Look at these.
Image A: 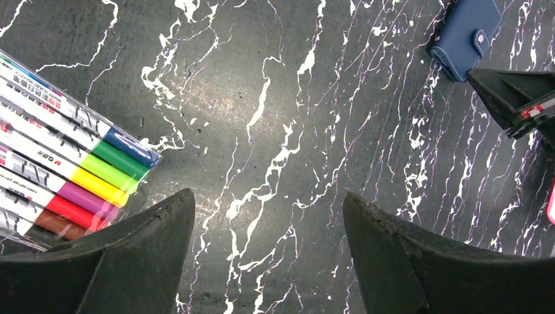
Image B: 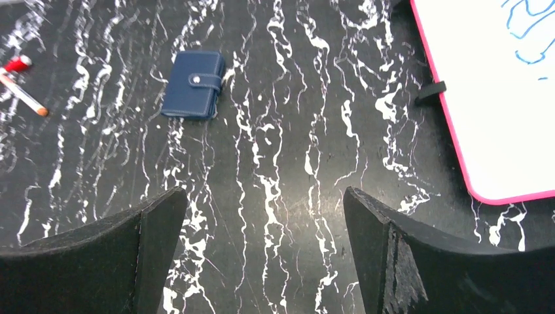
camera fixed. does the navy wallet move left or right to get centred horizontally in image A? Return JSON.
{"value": "left"}
